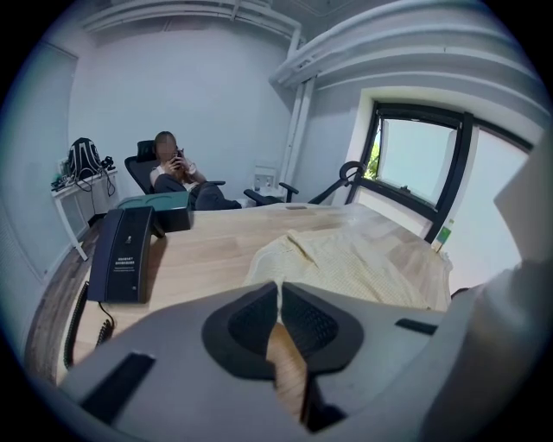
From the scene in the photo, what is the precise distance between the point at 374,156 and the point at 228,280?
1754mm

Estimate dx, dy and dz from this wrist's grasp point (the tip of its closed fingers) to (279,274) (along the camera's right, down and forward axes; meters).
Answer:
(-0.003, 0.058, 0.141)

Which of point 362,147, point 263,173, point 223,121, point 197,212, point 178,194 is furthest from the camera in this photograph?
point 263,173

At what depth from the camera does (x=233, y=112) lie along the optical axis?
51.23 inches

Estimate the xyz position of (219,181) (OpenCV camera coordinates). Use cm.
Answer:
(-53.2, -35.2, 111.6)

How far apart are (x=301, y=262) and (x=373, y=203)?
1.310 meters

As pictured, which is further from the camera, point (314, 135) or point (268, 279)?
point (314, 135)

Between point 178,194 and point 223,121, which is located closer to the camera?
point 178,194

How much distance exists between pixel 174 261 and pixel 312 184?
1.555 m

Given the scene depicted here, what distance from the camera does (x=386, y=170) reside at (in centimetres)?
117.6

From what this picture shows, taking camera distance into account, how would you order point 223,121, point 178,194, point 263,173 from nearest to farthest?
point 178,194
point 223,121
point 263,173

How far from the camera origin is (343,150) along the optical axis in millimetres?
1097

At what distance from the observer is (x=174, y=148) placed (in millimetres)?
769

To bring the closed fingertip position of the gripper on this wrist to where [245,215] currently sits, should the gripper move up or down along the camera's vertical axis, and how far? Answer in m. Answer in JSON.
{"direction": "up", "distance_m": 0.069}

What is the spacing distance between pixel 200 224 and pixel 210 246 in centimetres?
11.1

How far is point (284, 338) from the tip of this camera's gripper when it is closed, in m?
0.122

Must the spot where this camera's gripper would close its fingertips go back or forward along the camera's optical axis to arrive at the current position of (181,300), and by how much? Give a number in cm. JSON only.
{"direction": "forward", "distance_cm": 5.1}

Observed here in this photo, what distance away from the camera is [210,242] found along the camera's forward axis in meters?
0.298

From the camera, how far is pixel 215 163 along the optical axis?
150.6cm

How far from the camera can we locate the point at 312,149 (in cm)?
147.8

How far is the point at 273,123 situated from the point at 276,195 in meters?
1.030

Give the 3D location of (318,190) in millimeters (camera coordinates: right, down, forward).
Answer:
(483, -344, 1459)

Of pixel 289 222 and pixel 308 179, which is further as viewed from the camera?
pixel 308 179

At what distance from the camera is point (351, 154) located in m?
1.079

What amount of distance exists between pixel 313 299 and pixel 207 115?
1.900 m

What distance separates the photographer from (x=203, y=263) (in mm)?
238

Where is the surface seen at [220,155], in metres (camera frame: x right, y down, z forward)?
(-0.716, -0.819, 1.491)
